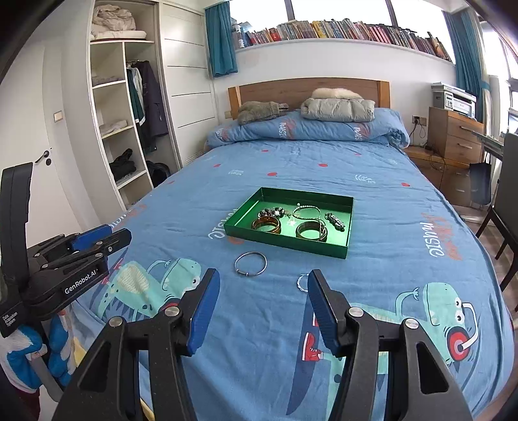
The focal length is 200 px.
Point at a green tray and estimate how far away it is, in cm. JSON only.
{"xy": [308, 198], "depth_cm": 59.5}
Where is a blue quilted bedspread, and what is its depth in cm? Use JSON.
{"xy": [263, 363], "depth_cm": 24.6}
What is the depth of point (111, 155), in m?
1.323
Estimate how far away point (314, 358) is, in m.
0.239
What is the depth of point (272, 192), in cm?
64.1
